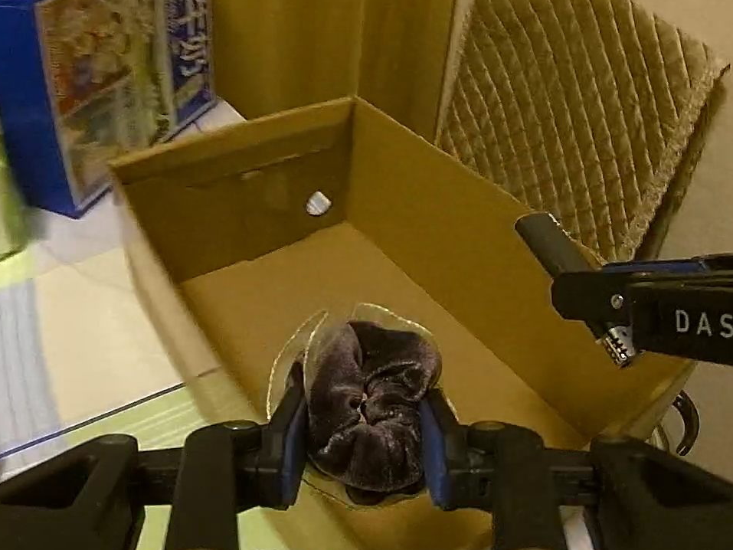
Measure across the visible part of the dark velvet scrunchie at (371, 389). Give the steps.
Real size ≈ 4.7 cm
Edges: (352, 497), (381, 324)
Size in pixels = √((381 − 352)² + (497 − 324)²) = 175 px
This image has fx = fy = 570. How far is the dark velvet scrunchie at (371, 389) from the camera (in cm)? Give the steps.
Distance from the camera = focal length × real size / size in pixels = 570 × 4.7 / 175 = 15.3 cm
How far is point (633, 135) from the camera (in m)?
0.678
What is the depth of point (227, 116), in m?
0.694
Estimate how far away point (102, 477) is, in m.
0.079
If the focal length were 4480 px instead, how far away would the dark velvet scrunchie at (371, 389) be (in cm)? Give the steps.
Distance from the camera = focal length × real size / size in pixels = 4480 × 4.7 / 175 = 120.3 cm
